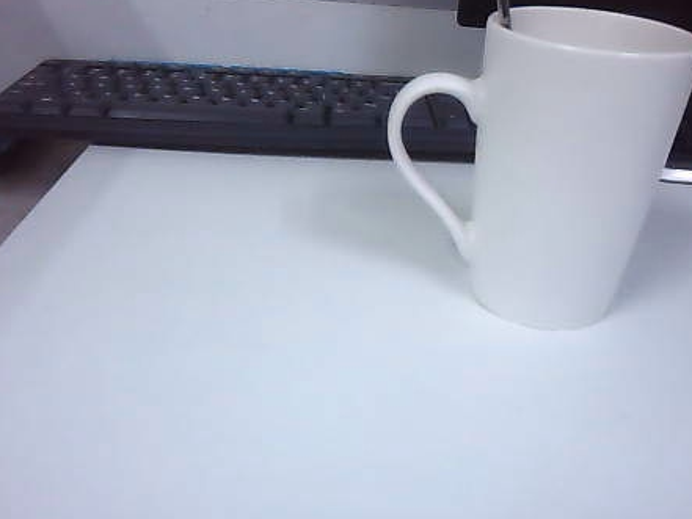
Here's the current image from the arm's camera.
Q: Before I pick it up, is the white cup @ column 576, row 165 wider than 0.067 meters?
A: Yes
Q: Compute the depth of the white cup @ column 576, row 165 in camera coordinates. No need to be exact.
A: 0.28 meters
